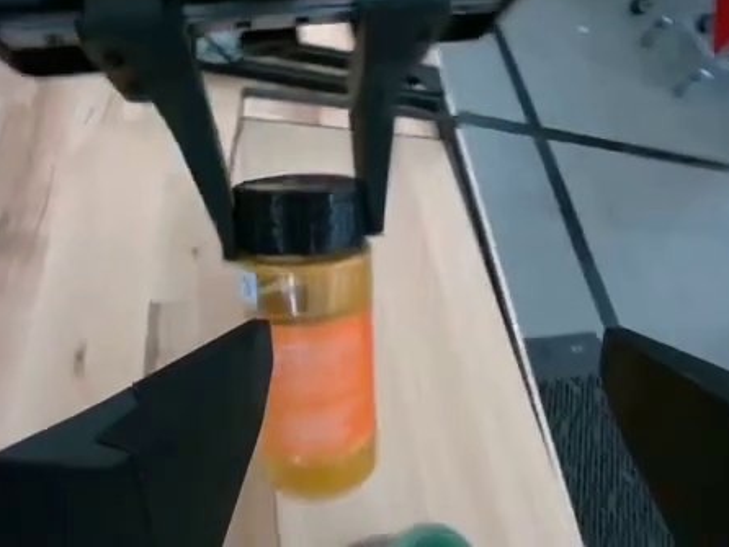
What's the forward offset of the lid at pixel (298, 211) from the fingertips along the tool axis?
6.1 cm.
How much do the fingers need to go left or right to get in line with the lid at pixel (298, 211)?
Left by 3.9 cm.
